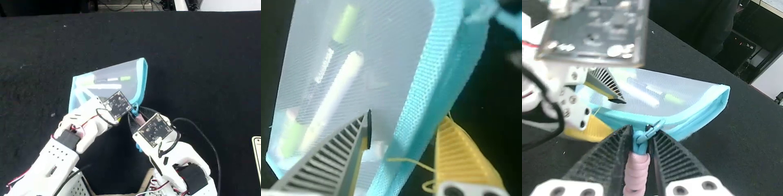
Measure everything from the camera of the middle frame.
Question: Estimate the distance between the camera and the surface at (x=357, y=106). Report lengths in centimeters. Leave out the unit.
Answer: 16.3

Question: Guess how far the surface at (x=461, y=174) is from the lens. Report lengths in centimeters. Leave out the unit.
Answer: 6.9

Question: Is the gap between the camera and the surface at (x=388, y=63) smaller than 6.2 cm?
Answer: No

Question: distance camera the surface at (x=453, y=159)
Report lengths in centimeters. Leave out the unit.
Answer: 7.6

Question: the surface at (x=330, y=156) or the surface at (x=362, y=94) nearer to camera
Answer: surface at (x=330, y=156)

